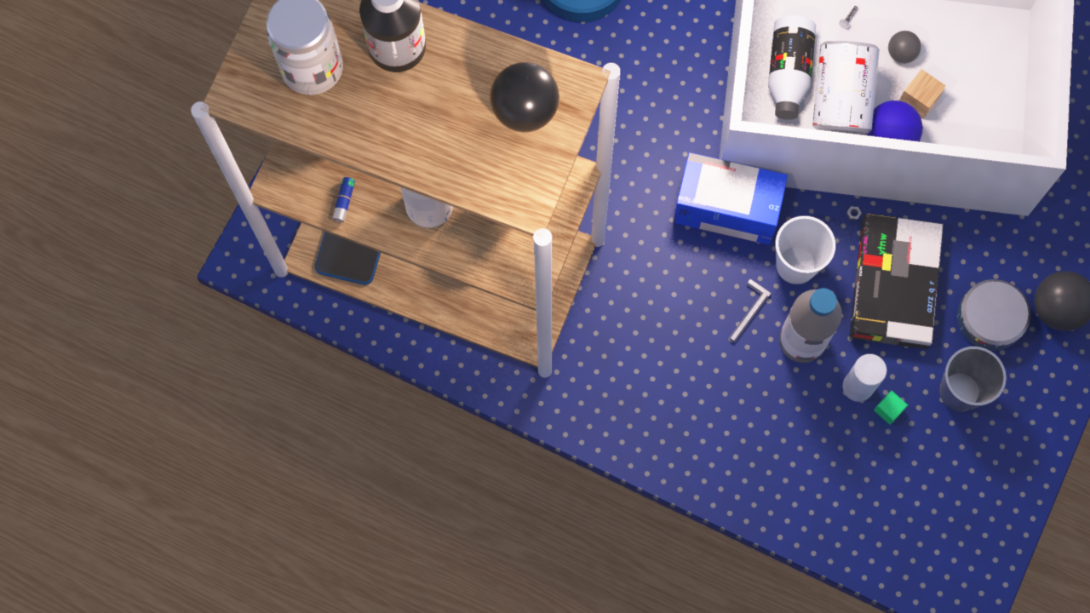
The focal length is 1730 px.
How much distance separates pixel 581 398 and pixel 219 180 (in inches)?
47.73

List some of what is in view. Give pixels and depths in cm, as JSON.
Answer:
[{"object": "cup", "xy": [803, 249], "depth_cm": 219.4}]

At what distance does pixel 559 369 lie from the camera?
215.6 cm

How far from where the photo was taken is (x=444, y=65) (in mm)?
1697

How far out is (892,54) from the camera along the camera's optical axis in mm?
2241

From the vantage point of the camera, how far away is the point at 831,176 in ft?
7.11

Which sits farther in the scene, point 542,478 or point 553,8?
point 542,478

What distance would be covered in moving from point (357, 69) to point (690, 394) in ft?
2.21

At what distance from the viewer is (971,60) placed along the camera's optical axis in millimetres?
2266

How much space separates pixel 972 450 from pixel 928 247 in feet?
0.85

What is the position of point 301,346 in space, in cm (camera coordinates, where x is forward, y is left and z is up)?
(303.4, 42.7, -7.0)

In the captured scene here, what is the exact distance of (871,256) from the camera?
216.1 centimetres

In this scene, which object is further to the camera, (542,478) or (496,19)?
(542,478)

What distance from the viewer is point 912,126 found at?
2.17 m

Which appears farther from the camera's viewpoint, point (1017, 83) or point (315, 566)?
point (315, 566)

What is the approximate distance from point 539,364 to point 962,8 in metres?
0.75

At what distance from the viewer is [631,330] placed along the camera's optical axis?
216.9cm

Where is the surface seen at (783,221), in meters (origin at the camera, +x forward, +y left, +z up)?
(2.209, -0.305, 0.108)
